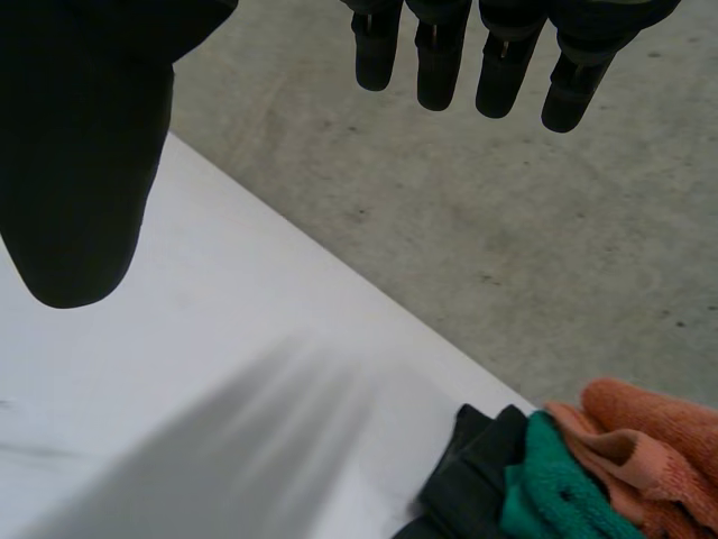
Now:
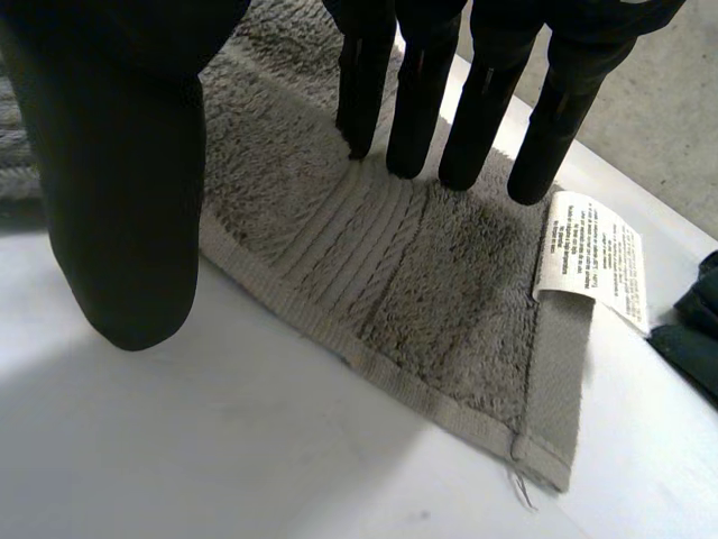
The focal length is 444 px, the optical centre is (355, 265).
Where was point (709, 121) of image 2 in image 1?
[463, 274]
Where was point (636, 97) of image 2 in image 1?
[412, 252]
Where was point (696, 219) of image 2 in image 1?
[465, 349]
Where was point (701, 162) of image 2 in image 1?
[463, 304]
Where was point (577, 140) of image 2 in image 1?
[372, 284]
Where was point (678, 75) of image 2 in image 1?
[438, 238]
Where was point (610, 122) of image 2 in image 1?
[396, 271]
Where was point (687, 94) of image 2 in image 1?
[446, 253]
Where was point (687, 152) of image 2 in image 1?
[452, 296]
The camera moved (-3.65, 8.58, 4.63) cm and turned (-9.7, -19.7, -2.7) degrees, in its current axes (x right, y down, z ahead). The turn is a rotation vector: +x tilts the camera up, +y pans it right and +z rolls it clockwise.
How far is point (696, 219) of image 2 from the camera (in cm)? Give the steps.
Same point in image 1: (465, 349)
Lens distortion: small
Corrected for the turn = (465, 349) rotated by (9.7, 19.7, 2.7) degrees = (643, 289)
Shift in y = 289 − 219 = 70 px
Pixels from centre = 289 − 265 = 24 px
Depth = (focal length × move down − pixels from centre × move ahead) / shift = (444 × 8.58 − 24 × 4.63) / 70 = (3809.52 − 111.12) / 70 = 3698.4 / 70 = 52.8 cm
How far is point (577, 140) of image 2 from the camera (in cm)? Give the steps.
Same point in image 1: (372, 284)
Lens distortion: small
Corrected for the turn = (372, 284) rotated by (9.7, 19.7, 2.7) degrees = (535, 211)
Shift in y = 211 − 140 = 71 px
Pixels from centre = 211 − 265 = -54 px
Depth = (focal length × move down − pixels from centre × move ahead) / shift = (444 × 8.58 − (-54) × 4.63) / 71 = (3809.52 − (-250.02)) / 71 = 4059.54 / 71 = 57.2 cm
